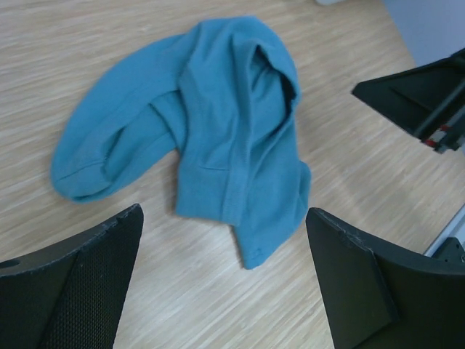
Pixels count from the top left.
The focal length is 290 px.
aim check on the teal cloth at [211, 92], tolerance 1.9cm nope
Distance the end effector must still advance to draw level with the teal cloth at [211, 92] in cm? Reply in plain English. Along the gripper's pointing direction, the teal cloth at [211, 92] lies ahead of the fingertips by 16cm.
